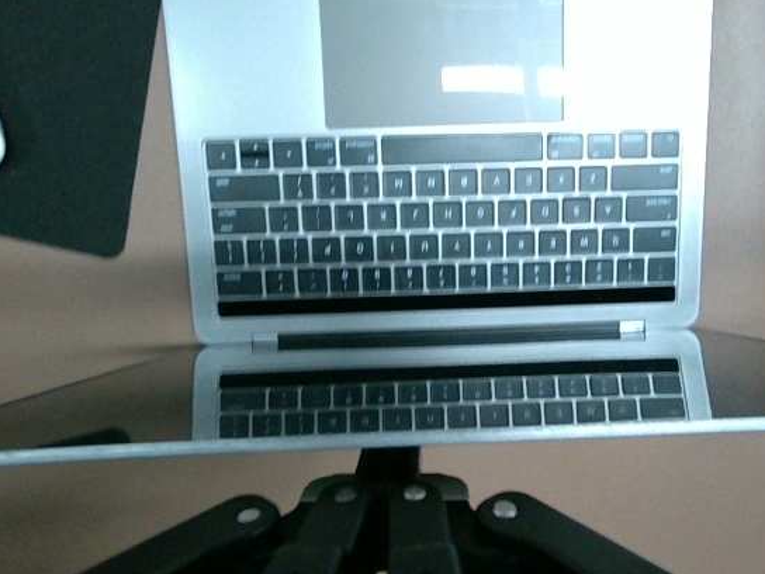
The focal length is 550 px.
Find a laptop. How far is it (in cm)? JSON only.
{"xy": [442, 163], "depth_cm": 31.2}
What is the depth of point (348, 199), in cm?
31.3
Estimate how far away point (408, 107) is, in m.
0.31
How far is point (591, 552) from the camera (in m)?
0.10
